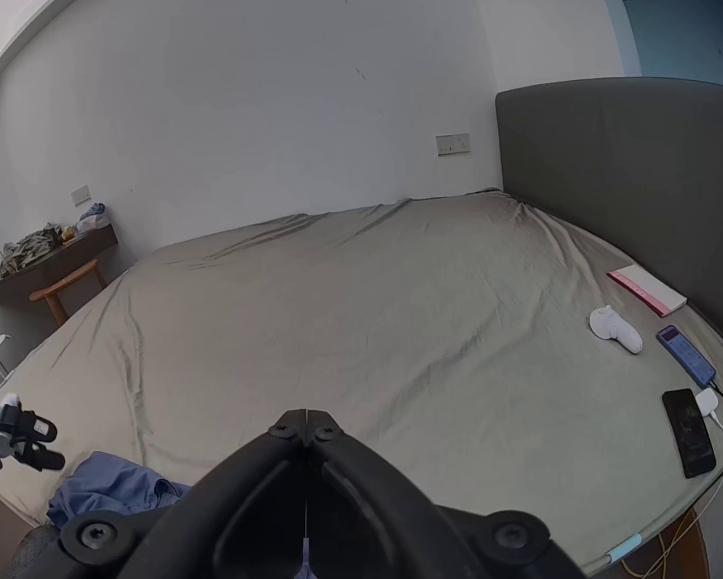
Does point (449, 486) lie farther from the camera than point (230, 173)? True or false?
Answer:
false
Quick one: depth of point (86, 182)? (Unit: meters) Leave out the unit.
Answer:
1.23
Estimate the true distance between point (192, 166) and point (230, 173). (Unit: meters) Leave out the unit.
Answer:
0.22
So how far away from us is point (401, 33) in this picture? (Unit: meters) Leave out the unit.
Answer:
1.08
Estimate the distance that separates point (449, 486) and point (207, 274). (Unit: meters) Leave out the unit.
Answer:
0.99
